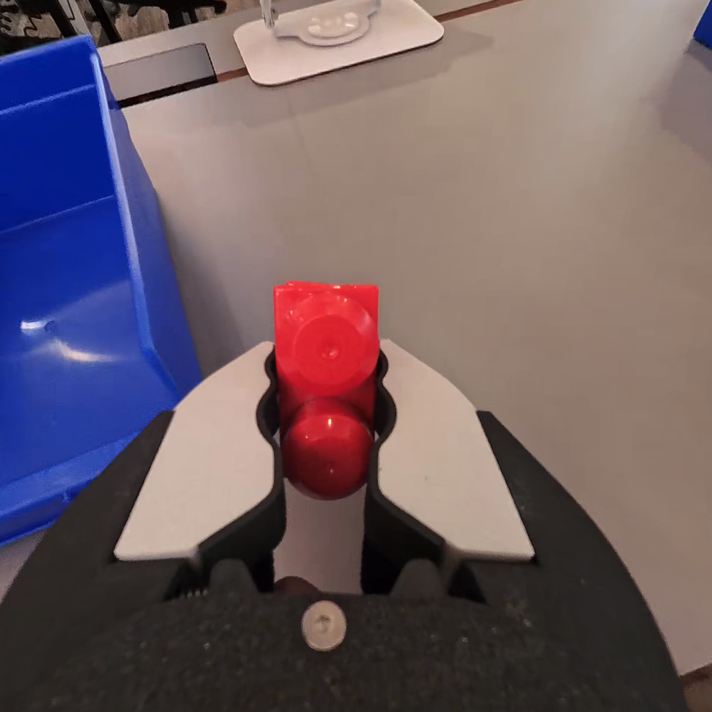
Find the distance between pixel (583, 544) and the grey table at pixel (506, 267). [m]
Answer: Roughly 0.229 metres in a straight line.
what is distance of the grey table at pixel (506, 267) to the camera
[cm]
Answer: The grey table at pixel (506, 267) sits about 26.3 centimetres away.
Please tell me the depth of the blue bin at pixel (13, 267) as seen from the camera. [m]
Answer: Looks like 0.281 metres.
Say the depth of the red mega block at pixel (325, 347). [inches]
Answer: The red mega block at pixel (325, 347) sits about 3.7 inches away.
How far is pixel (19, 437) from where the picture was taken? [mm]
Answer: It's roughly 208 millimetres from the lens.
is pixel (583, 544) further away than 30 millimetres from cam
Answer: Yes.
